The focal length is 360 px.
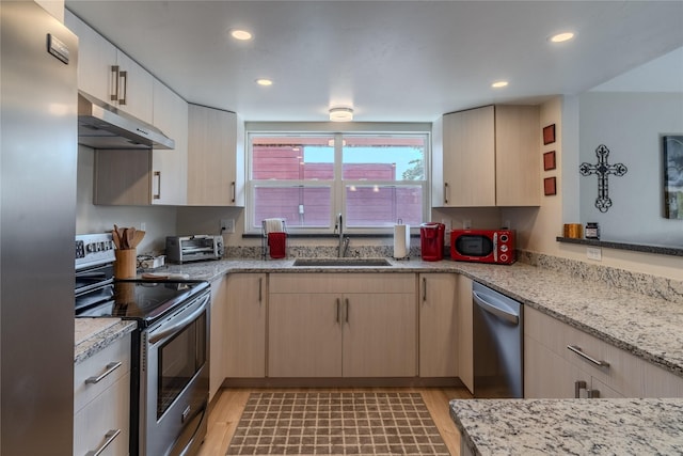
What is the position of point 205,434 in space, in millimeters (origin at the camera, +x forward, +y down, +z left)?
(2025, 1159, 765)

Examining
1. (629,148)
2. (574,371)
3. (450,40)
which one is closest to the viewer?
(574,371)

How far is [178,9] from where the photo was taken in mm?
1513

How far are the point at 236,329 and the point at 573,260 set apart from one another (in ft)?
7.65

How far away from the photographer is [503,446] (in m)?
0.55

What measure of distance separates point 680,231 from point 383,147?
246 cm

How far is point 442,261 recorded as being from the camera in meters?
2.98

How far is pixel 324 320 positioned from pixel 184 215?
1631mm

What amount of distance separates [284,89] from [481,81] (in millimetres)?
1289

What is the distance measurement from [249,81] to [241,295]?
1.44 meters

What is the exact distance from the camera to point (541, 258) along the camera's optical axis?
267cm

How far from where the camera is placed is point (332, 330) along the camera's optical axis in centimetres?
259

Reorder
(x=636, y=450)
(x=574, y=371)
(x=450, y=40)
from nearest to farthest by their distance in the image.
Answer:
(x=636, y=450) < (x=574, y=371) < (x=450, y=40)

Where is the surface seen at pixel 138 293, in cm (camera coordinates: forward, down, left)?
(175, 32, 99)

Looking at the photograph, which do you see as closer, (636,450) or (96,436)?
(636,450)

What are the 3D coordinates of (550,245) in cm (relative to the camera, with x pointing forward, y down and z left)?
(262, 12, -152)

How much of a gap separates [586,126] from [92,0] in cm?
320

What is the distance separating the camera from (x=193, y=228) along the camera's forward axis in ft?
10.6

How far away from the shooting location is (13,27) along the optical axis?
26.0 inches

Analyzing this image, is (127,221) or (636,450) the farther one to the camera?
(127,221)

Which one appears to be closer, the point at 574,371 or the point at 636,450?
the point at 636,450

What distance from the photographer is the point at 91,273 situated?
1.86 metres

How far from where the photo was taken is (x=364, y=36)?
1.73 m
